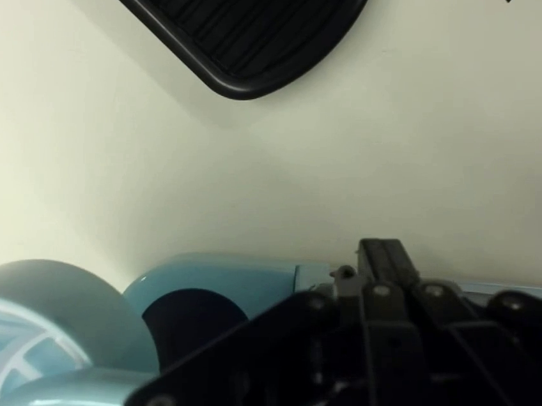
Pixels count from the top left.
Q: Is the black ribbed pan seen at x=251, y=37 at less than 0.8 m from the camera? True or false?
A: True
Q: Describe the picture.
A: A black gripper reaches over a pale surface with light blue objects along the bottom and part of a black ribbed pan or tray at the top.
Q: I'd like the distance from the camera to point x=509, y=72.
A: 0.329 m
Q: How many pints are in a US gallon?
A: 8 pints
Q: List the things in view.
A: black ribbed pan or tray, light blue objects, black gripper, pale surface
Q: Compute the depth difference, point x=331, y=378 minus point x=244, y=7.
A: -0.210 m
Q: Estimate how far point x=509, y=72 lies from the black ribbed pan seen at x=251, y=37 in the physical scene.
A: 0.186 m
